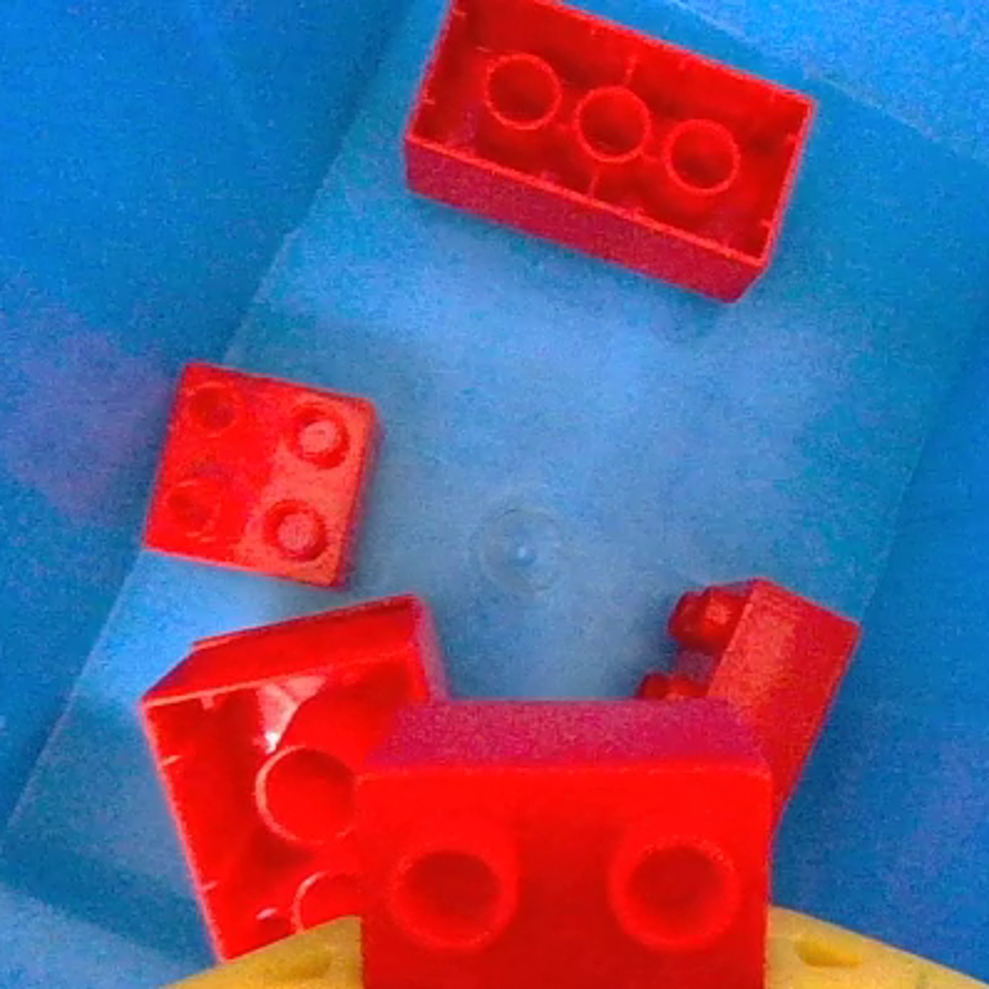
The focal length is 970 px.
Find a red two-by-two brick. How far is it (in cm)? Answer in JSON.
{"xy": [562, 856], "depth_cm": 6.4}
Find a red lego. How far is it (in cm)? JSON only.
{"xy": [562, 125], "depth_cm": 16.4}
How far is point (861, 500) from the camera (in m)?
0.188
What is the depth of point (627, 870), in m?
0.063
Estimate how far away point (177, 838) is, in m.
0.172
